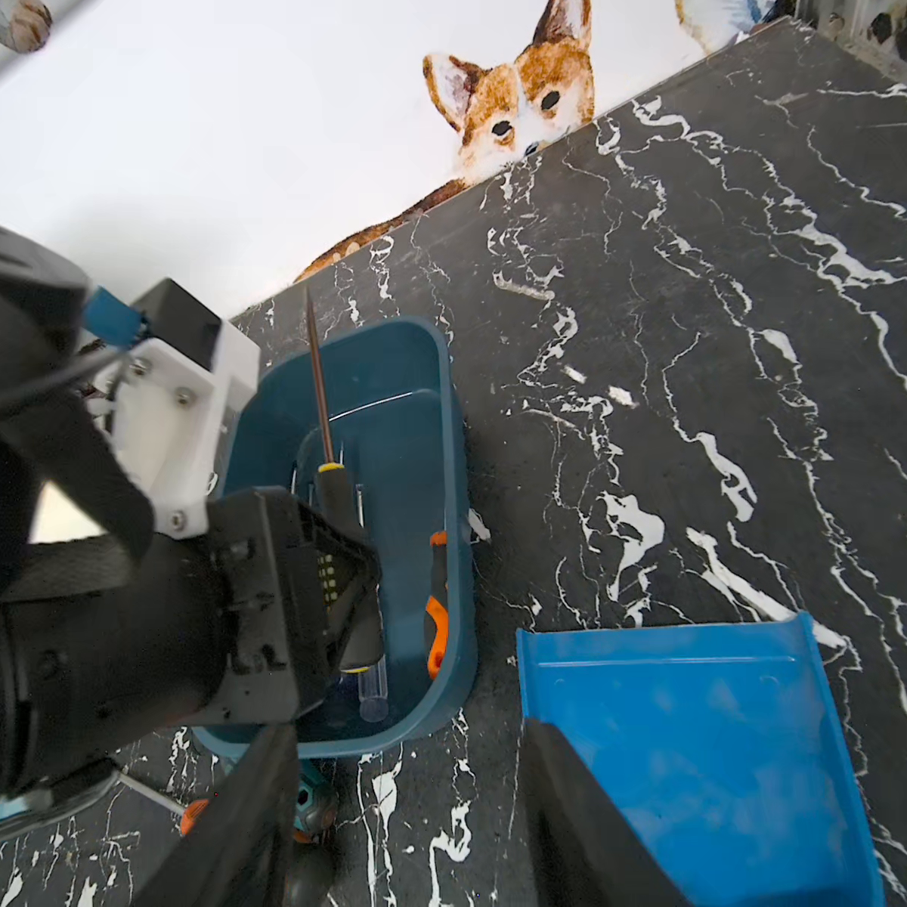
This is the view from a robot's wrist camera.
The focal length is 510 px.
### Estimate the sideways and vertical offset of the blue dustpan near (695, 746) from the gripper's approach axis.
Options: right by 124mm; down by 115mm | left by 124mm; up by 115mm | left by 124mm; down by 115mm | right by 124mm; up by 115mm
right by 124mm; down by 115mm

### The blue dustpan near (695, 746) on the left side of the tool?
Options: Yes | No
No

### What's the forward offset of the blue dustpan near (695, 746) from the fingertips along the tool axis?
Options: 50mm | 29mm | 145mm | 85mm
85mm

